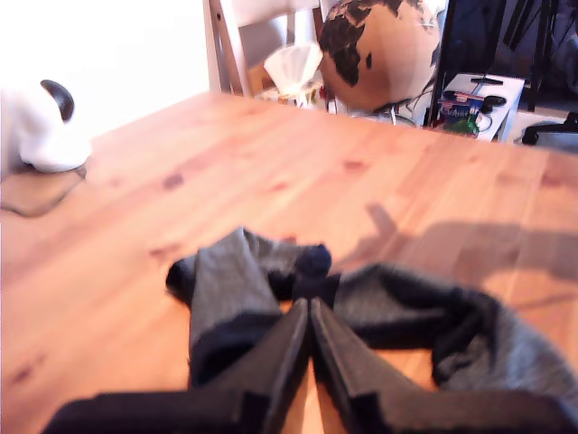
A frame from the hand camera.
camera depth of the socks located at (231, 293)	31.7 centimeters
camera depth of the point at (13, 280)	37.4 centimeters
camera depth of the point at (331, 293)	30.6 centimeters
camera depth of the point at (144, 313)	33.5 centimeters
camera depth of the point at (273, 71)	85.7 centimeters
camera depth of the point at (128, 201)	48.3 centimeters
